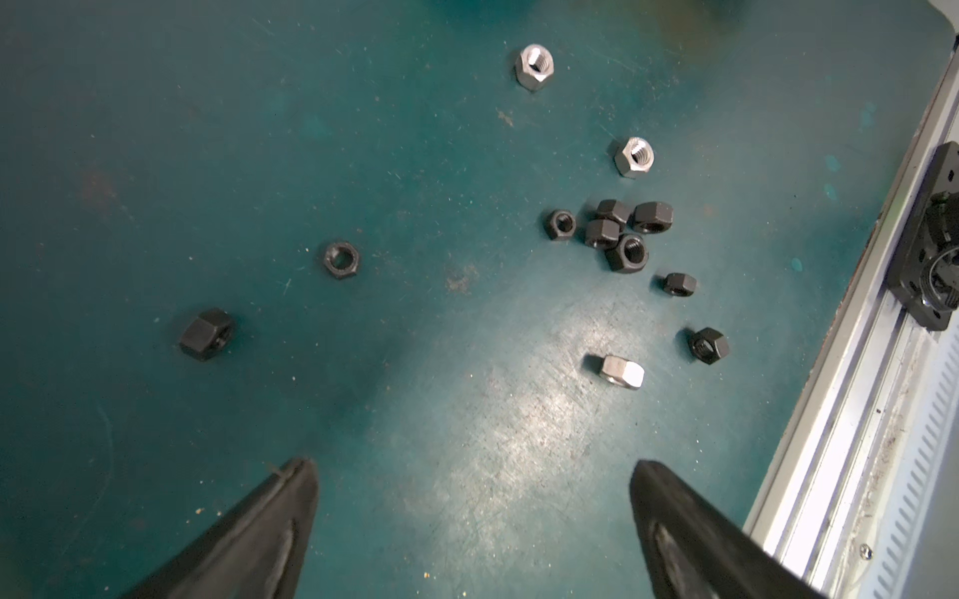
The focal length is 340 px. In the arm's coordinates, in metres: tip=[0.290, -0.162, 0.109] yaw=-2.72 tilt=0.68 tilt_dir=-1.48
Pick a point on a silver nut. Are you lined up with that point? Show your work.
Silver nut: at (534, 63)
Spot straight below the gripper: (430, 416)
Gap right in the picture ≈ 0.069 m
Gap up in the picture ≈ 0.221 m
Picture right, in the arm's axes = (cos(yaw), sin(yaw)) = (cos(-2.72), sin(-2.72)) = (-0.912, -0.409)
Picture up, in the arm's axes = (-sin(yaw), cos(yaw)) = (0.409, -0.912)
Move = gap right × picture right + gap up × picture up = 0.069 × (-0.912, -0.409) + 0.221 × (0.409, -0.912) = (0.027, -0.230) m
New position = tip + move = (0.290, -0.162) + (0.027, -0.230) = (0.317, -0.392) m
Length of the move = √(0.027² + (-0.230)²) = 0.232 m
Lined up (within 0.02 m)? 0.232 ≥ 0.02, so no
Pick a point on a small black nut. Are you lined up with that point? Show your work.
Small black nut: at (627, 256)
Spot straight below the gripper: (430, 416)
Gap right in the picture ≈ 0.136 m
Gap up in the picture ≈ 0.095 m
Picture right, in the arm's axes = (cos(yaw), sin(yaw)) = (cos(-2.72), sin(-2.72)) = (-0.912, -0.409)
Picture up, in the arm's axes = (-sin(yaw), cos(yaw)) = (0.409, -0.912)
Move = gap right × picture right + gap up × picture up = 0.136 × (-0.912, -0.409) + 0.095 × (0.409, -0.912) = (-0.085, -0.142) m
New position = tip + move = (0.290, -0.162) + (-0.085, -0.142) = (0.205, -0.304) m
Length of the move = √((-0.085)² + (-0.142)²) = 0.165 m
Lined up (within 0.02 m)? 0.165 ≥ 0.02, so no
